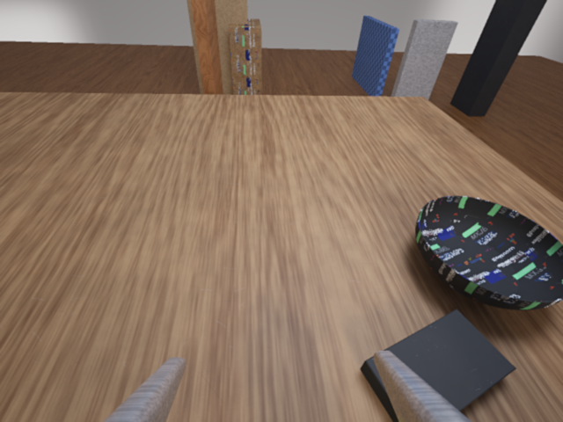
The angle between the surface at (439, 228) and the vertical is 49 degrees.
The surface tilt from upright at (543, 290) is 40 degrees.
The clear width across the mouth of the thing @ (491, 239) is 5.7 inches.
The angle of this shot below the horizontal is 41 degrees.
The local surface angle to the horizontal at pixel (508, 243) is 45 degrees.
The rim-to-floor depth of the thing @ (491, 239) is 1.7 inches.
